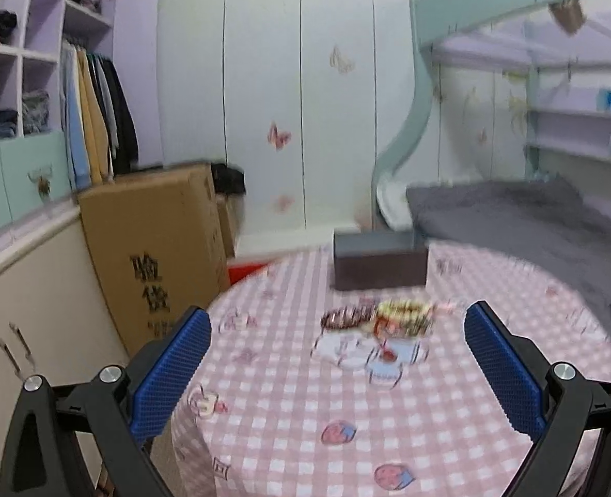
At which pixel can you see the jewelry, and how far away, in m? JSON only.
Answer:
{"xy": [388, 318], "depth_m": 0.385}

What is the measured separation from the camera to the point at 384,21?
4.414 ft

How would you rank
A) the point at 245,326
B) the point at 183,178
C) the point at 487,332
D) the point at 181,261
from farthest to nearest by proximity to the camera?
1. the point at 181,261
2. the point at 183,178
3. the point at 245,326
4. the point at 487,332

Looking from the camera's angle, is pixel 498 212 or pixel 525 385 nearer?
pixel 525 385

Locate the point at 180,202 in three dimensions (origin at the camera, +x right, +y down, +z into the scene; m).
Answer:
(-0.374, -0.127, 0.894)

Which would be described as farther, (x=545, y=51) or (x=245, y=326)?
(x=545, y=51)

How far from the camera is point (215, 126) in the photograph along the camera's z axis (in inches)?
58.13

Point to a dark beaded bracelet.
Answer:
(344, 318)

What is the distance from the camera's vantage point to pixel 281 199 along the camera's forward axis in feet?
5.436

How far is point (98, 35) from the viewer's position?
1.107m

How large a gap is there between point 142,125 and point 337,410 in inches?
60.85

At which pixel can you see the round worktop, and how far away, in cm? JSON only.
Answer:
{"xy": [438, 439], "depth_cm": 22.4}

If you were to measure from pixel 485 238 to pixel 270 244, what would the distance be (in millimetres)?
953

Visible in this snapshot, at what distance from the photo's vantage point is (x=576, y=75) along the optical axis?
113.8cm

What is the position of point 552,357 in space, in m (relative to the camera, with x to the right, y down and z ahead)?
(0.276, 0.135, 0.271)

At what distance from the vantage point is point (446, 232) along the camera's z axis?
1154mm

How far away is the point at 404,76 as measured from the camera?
4.827 ft

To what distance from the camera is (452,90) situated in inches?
59.47

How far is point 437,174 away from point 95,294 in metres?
1.784

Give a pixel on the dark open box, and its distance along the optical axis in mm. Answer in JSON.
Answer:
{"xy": [380, 265], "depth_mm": 454}

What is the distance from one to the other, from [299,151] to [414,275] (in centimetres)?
125.3
